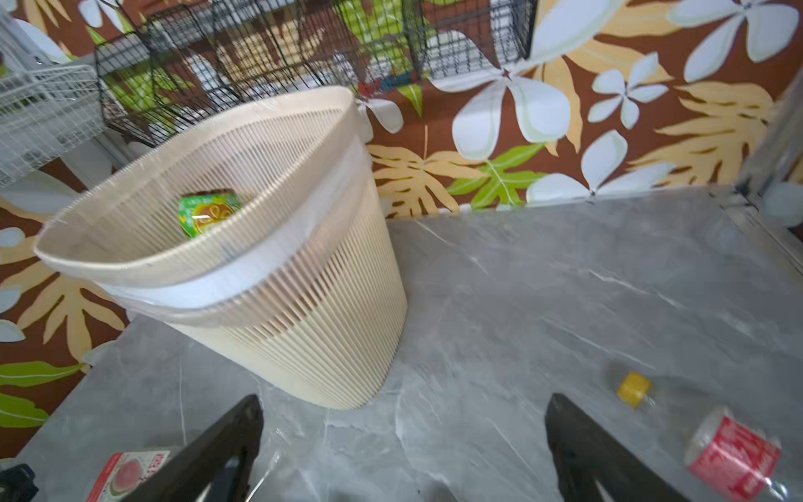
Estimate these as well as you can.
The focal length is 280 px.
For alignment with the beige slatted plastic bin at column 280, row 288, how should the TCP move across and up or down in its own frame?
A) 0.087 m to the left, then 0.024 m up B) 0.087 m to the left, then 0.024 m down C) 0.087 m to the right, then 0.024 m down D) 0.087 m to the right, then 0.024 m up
B)

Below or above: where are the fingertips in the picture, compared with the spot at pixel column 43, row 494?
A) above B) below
A)

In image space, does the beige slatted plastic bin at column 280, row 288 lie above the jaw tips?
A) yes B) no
A)

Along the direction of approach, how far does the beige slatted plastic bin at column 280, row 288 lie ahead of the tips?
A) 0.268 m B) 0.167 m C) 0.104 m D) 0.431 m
C)

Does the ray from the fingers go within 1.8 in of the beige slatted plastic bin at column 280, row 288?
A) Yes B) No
B)

